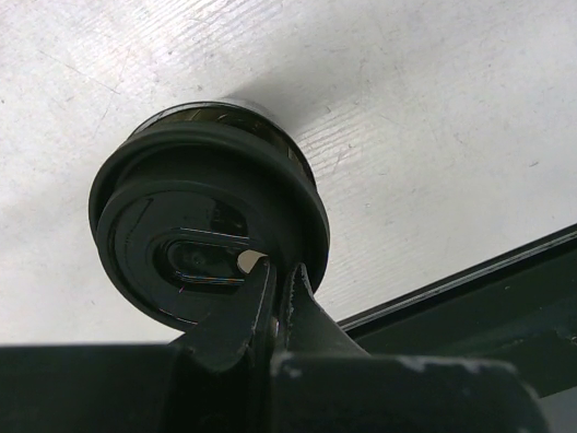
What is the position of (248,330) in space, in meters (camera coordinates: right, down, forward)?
(-0.008, 0.023, 0.085)

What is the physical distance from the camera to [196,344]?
0.077m

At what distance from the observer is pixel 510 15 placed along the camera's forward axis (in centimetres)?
24.0

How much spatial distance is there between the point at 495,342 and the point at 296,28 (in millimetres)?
279

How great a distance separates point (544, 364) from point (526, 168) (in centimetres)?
17.9

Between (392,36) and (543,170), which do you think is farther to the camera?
(543,170)

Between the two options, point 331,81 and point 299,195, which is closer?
point 299,195

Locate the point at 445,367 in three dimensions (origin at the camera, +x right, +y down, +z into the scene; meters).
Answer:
(0.012, 0.012, 0.032)

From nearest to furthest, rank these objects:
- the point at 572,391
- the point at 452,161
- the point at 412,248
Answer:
1. the point at 452,161
2. the point at 412,248
3. the point at 572,391

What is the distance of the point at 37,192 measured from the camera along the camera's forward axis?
0.931 feet

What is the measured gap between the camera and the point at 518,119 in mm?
264

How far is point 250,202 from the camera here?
0.132 meters

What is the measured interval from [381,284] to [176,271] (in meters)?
0.196

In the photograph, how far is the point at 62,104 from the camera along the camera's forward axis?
26.0 cm

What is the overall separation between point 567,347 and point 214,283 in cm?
32.5

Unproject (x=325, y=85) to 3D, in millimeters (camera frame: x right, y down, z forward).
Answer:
(22, -78, 256)

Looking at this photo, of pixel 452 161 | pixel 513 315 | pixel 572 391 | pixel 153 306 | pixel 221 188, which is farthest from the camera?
pixel 572 391

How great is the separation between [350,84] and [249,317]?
0.646 feet

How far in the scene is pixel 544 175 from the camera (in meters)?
0.280

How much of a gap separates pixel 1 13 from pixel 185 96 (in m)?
0.107

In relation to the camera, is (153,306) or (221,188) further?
(153,306)

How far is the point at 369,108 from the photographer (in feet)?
0.859

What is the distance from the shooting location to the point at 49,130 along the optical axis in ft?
0.874
